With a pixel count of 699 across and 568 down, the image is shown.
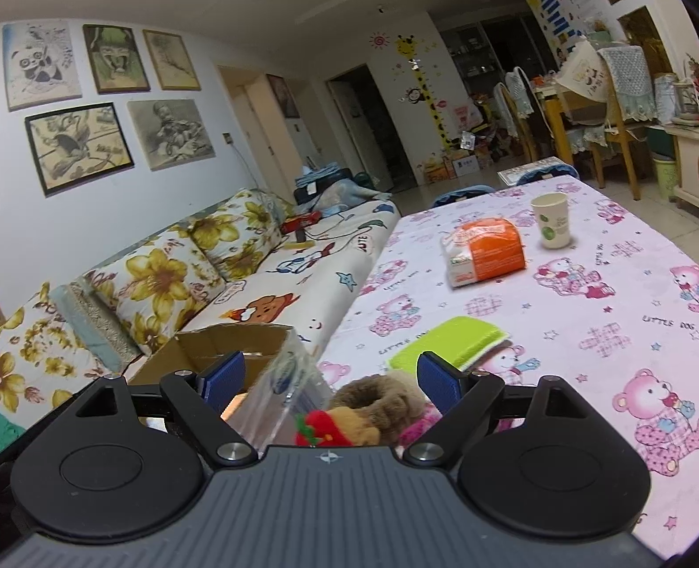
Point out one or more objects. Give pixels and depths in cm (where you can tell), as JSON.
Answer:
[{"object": "clear plastic bag", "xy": [289, 385]}, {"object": "pink bear-print cloth", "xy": [572, 332], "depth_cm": 24.6}, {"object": "paper cup", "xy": [552, 220], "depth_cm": 36.7}, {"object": "box", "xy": [227, 346]}, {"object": "brown plush ring", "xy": [377, 401]}, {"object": "orange packet", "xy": [483, 253], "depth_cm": 37.2}]

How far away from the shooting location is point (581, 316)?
258 mm

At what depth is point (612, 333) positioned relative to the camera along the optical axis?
21.7 cm

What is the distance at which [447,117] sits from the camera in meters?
3.038

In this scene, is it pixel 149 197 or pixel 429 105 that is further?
pixel 429 105

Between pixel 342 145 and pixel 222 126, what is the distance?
1885mm

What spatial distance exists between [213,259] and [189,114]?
945 millimetres

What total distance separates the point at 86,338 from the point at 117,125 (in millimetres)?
944

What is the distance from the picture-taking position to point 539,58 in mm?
2630

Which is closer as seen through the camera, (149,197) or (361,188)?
(149,197)

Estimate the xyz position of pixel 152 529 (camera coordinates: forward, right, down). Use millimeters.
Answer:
(32, -29, 38)

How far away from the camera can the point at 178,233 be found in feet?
3.524

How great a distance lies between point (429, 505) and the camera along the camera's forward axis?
44 mm

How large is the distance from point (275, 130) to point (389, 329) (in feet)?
8.268

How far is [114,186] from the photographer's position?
102.7 cm

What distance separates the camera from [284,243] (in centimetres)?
150.8

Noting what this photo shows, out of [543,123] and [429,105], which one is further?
[429,105]

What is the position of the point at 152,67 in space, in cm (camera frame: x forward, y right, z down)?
(122.6, -102.8, -115.2)
